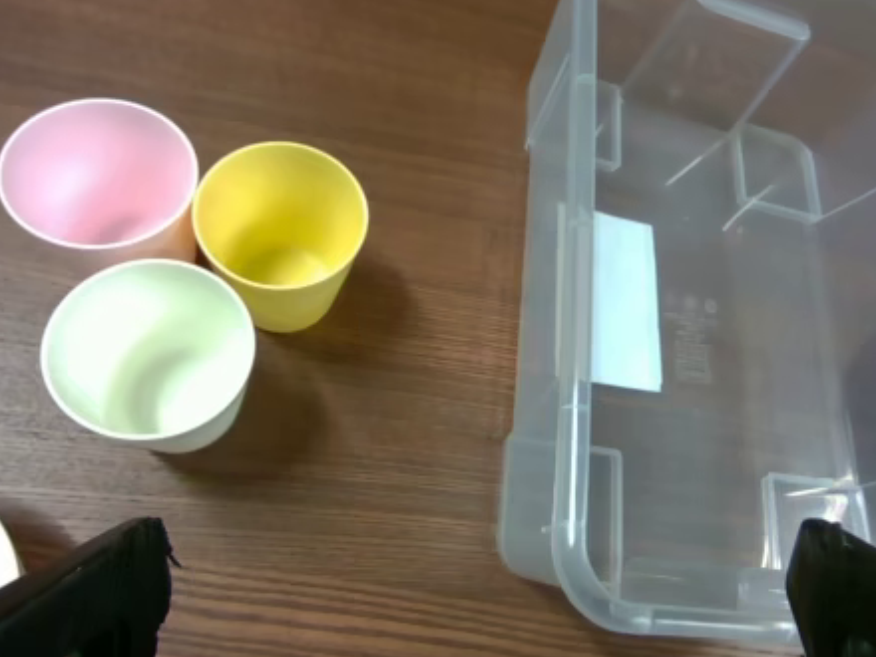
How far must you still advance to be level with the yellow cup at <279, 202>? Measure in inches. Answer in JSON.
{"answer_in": 10.2}

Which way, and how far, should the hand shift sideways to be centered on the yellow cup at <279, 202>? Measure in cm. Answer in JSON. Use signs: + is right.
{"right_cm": -10.6}

